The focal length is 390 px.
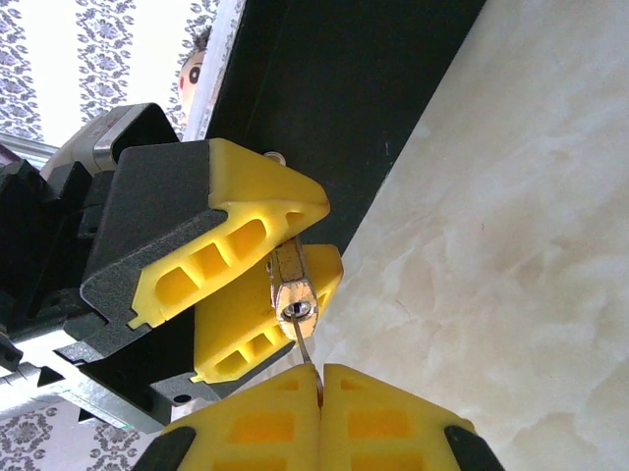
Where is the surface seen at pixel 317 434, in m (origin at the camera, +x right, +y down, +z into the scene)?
(0.001, 0.031, 0.062)

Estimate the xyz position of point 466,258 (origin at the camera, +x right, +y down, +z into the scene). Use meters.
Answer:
(0.052, 0.006, 0.132)

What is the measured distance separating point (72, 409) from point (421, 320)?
70.6 centimetres

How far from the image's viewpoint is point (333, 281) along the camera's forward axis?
136 mm

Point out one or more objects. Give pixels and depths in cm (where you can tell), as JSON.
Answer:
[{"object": "dark painted box", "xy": [334, 98], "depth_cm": 16.4}, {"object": "brass padlock", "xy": [288, 275], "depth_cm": 10.6}, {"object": "thin key", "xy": [301, 344]}]

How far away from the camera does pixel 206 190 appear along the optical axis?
0.332 feet

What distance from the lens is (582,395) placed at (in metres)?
0.09

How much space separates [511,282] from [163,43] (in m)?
0.59

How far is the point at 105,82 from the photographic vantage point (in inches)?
24.00

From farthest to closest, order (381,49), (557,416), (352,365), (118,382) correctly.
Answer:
(352,365), (381,49), (118,382), (557,416)

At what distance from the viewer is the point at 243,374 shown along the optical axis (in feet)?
0.45

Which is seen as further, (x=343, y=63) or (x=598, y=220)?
(x=343, y=63)

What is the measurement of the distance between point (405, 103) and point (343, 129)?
2.9cm

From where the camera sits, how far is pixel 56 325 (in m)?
0.09

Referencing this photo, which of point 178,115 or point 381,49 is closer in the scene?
point 381,49

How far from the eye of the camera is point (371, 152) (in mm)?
181

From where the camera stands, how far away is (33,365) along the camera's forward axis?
0.351 feet

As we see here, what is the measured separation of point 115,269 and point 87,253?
0.03 m
